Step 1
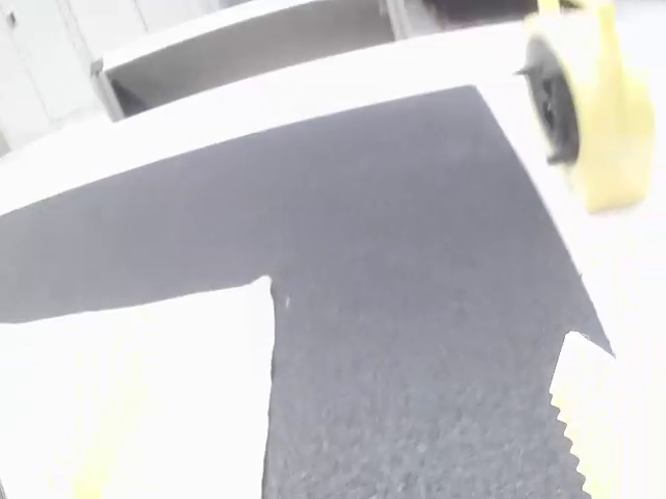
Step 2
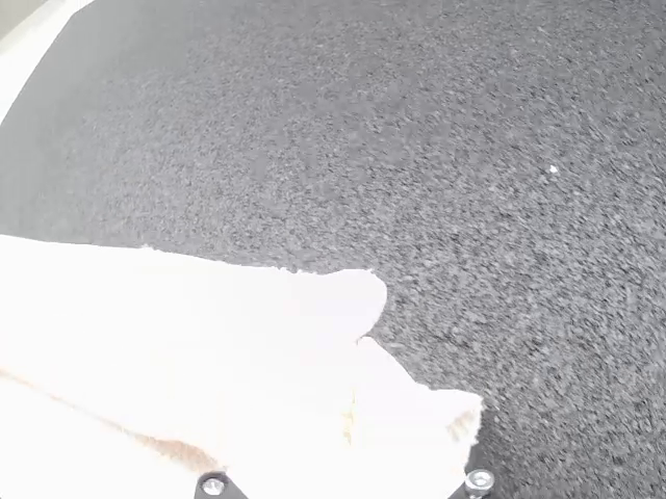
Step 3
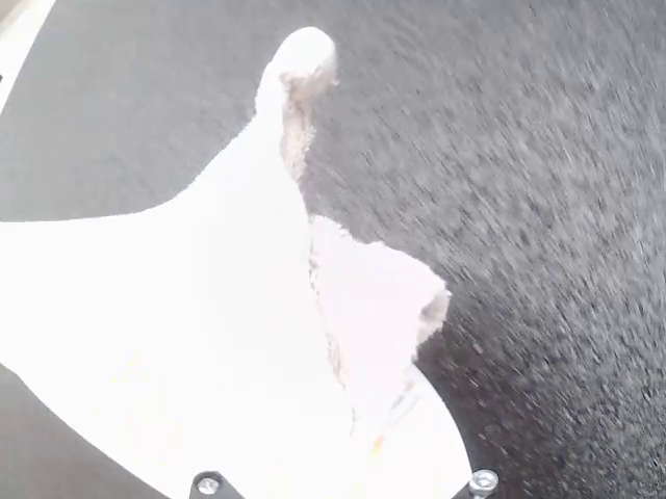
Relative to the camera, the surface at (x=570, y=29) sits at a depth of 0.159 meters.
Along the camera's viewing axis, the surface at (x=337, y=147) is 0.206 meters out.
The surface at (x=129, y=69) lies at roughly 0.350 meters from the camera.
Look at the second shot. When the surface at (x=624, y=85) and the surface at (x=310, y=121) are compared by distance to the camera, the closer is the surface at (x=624, y=85).
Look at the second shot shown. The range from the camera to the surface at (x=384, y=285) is 0.219 meters.
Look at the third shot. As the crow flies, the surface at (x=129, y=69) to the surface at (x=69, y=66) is 0.164 meters.
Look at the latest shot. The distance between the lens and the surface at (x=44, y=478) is 0.284 meters.
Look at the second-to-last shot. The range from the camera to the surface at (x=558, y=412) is 0.164 meters.
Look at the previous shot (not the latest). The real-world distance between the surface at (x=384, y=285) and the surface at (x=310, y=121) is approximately 0.111 meters.
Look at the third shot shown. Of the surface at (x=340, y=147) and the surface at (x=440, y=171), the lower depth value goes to the surface at (x=440, y=171).
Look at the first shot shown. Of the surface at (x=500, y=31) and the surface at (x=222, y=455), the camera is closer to the surface at (x=222, y=455).
